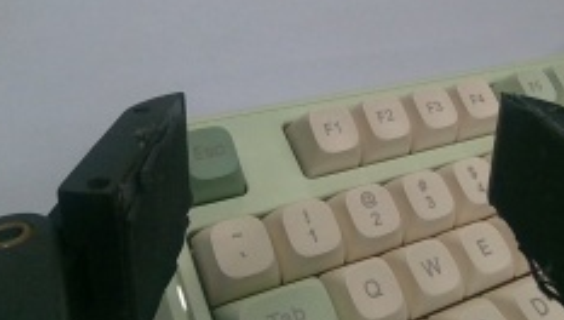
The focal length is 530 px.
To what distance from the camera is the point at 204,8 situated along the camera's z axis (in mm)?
234

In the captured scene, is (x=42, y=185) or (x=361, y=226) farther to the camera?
(x=42, y=185)

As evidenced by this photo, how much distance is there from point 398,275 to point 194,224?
54mm

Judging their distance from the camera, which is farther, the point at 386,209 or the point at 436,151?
the point at 436,151

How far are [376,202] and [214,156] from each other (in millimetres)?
45

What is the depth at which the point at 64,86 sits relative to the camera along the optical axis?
19.0 centimetres

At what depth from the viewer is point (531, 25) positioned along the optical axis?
28.5 centimetres

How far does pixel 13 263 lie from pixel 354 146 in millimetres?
103

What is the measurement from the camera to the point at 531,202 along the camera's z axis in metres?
0.09

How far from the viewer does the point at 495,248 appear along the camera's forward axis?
0.477 ft

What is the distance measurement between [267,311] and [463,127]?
92 mm

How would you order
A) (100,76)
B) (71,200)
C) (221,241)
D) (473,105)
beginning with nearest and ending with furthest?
(71,200) < (221,241) < (473,105) < (100,76)

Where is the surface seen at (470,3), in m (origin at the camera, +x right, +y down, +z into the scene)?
(0.105, -0.087, 0.286)

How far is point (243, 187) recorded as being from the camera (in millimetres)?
143

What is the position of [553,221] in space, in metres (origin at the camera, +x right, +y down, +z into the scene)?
(0.044, 0.010, 0.085)

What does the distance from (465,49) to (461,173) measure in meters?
0.12

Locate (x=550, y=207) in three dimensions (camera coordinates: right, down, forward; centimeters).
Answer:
(4.4, 0.8, 8.5)

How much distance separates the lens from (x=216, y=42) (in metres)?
0.22

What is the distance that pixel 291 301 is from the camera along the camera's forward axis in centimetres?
12.3

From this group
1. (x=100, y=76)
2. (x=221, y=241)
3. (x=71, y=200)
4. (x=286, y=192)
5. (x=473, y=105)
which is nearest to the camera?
(x=71, y=200)

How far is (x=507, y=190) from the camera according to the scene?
0.10 m

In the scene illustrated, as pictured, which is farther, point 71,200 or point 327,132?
point 327,132

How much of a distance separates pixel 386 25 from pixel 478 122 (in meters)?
0.10
